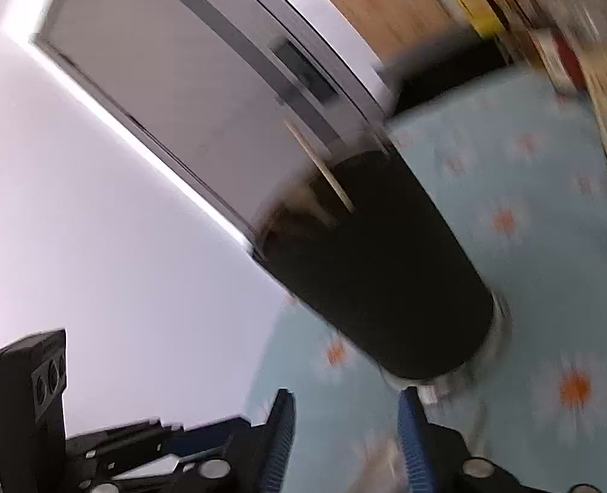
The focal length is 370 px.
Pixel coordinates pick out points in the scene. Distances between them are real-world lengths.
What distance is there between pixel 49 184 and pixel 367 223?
5.067 ft

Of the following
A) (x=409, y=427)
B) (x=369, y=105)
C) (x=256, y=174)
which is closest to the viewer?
(x=409, y=427)

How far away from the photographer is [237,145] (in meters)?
1.48

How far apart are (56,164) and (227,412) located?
1.33 meters

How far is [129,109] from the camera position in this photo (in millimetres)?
1449

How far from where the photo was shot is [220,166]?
1575 mm

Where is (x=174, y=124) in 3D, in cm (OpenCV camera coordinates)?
(-55.1, -53.2, 146.7)

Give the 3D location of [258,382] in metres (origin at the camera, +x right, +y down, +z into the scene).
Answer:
(-0.056, 0.160, 0.422)

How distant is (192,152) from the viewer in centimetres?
155.8

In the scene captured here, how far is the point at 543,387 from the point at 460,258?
102mm

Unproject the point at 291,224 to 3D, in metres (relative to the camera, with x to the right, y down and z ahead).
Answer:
(-0.009, -0.015, 0.256)

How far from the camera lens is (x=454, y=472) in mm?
71

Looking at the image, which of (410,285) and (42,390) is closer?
(42,390)

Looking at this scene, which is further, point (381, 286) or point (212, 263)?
point (212, 263)

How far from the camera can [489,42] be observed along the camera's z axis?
2.638ft

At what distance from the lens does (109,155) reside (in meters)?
1.48

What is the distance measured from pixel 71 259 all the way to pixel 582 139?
154.1 cm

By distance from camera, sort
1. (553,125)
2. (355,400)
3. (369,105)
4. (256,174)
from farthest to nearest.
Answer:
(256,174) > (369,105) > (553,125) > (355,400)

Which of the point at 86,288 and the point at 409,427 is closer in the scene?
the point at 409,427

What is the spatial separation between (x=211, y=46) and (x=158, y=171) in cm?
67.2

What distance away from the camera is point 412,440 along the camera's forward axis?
0.09 meters

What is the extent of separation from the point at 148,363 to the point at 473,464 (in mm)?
1508

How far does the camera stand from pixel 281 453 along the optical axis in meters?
0.09
